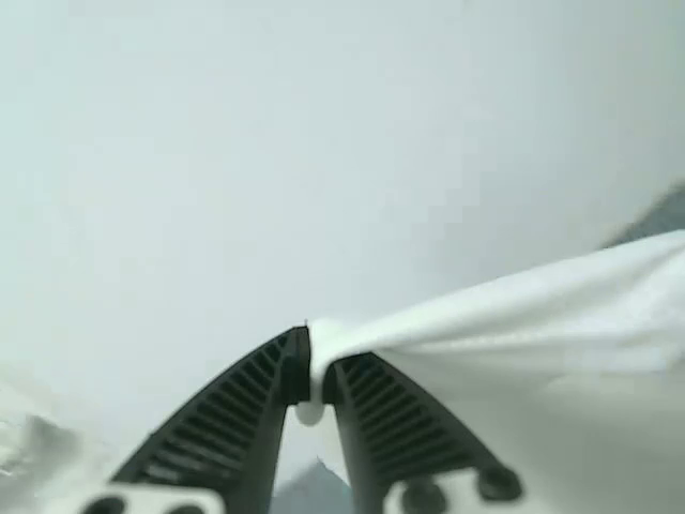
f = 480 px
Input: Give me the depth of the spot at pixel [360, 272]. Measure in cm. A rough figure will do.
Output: 49
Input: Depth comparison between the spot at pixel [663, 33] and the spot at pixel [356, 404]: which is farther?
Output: spot at pixel [663, 33]
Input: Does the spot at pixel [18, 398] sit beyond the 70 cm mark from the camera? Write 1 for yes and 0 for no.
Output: 0
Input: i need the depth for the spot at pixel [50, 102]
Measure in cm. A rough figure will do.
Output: 38
